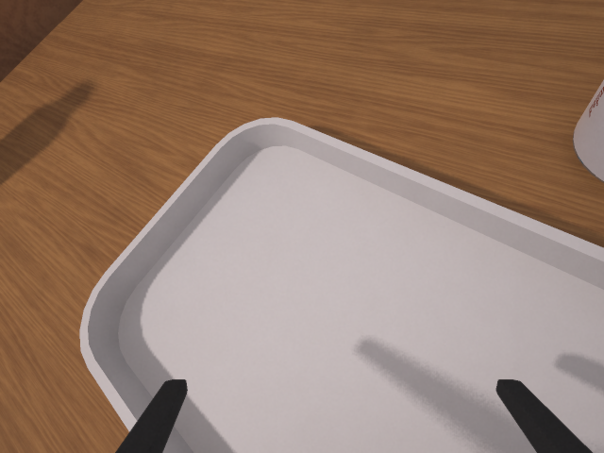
What is the depth value of the tray near (344, 308) (inches)? Just the number.
6
The spot at pixel (159, 80) vs the spot at pixel (306, 252): is the first one farther from the camera?
yes
What's the 3D distance the spot at pixel (597, 307) to the spot at pixel (366, 382) (inches)? Just the number.
3
What is the distance between the camera and the spot at pixel (359, 24) (inches)? Just the number.
9
how far apart the spot at pixel (306, 252) and the spot at pixel (356, 245)
(Unit: inches) Just the number.
1
What is the distance between the spot at pixel (159, 80) and the tray near (344, 308), measured point to point (inches)? Just the number.
10
